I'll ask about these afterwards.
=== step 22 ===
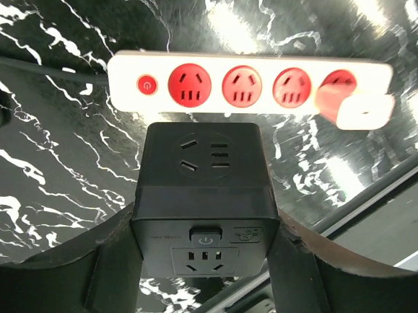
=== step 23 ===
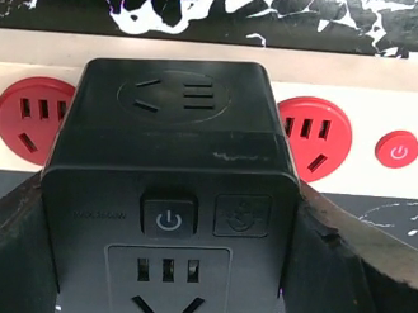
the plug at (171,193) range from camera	11.4 cm
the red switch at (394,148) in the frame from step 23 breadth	1.5 cm
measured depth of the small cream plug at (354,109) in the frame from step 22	21.8 cm
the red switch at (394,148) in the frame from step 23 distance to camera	17.5 cm
